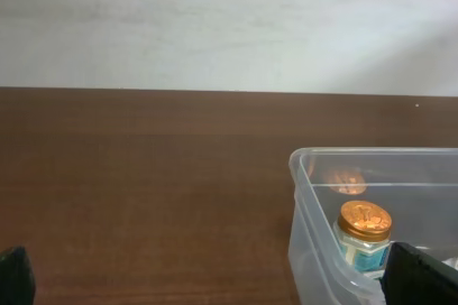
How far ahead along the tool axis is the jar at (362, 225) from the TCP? Approx. 14.1 centimetres.
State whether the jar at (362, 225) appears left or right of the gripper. Right, as far as I can tell.
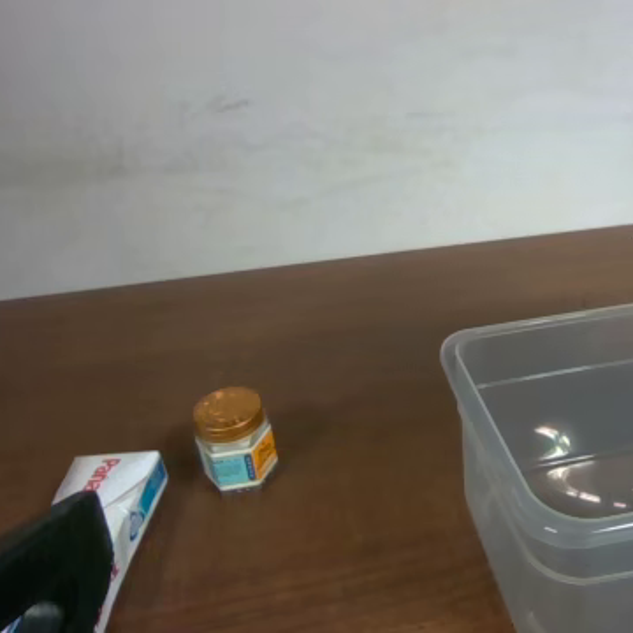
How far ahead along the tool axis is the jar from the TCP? Approx. 18.5 centimetres.
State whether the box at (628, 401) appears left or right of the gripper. Right, as far as I can tell.
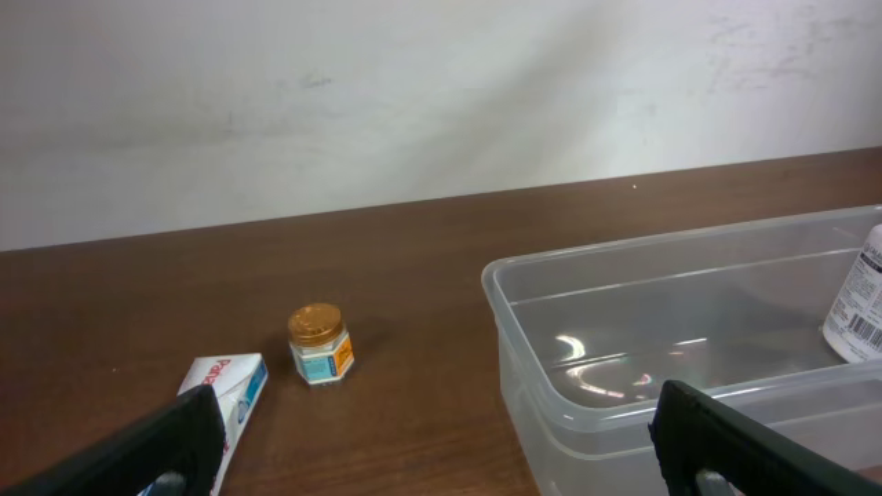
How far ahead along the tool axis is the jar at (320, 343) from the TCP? Approx. 18.5 centimetres.
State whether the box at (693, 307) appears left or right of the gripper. Right, as far as I can tell.
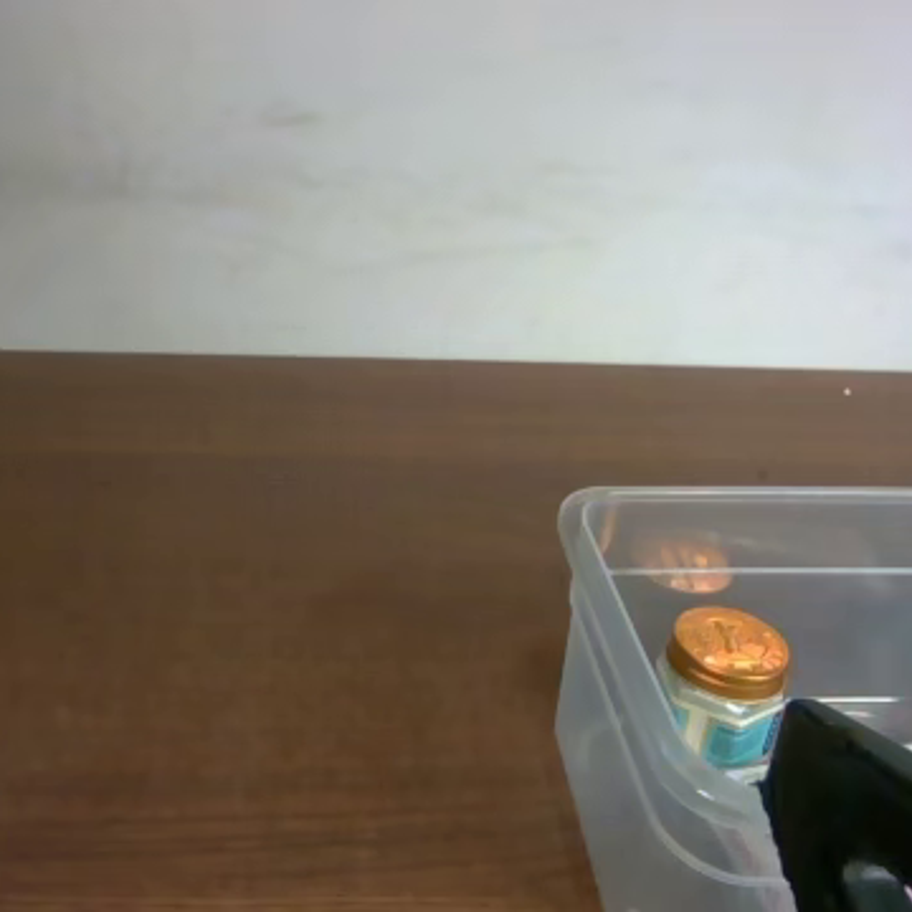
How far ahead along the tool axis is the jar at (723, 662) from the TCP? Approx. 13.9 centimetres.
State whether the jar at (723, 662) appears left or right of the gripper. Right, as far as I can tell.
